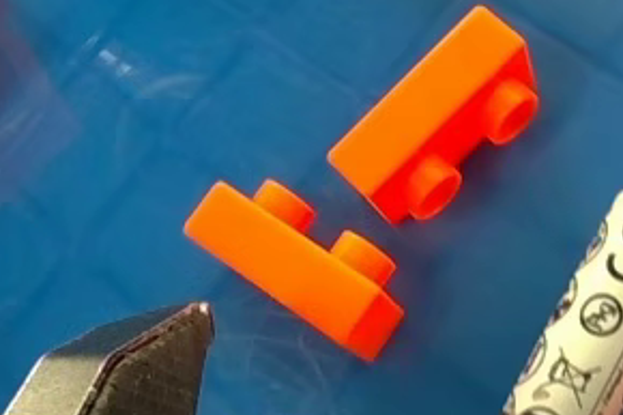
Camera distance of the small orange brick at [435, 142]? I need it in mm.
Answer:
Close to 126 mm.
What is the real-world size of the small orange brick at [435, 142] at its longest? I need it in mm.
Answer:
close to 33 mm
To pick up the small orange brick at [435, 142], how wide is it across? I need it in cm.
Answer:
1.6 cm, roughly.
